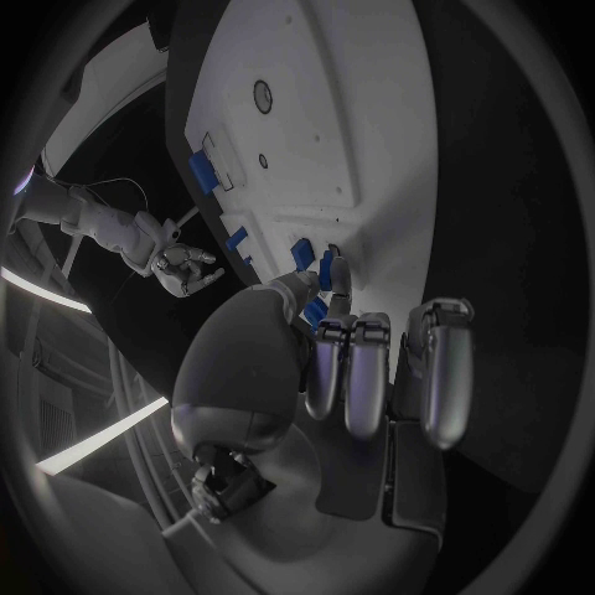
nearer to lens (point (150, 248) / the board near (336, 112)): the board near (336, 112)
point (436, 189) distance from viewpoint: 6.4 cm
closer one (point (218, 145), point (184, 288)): point (218, 145)
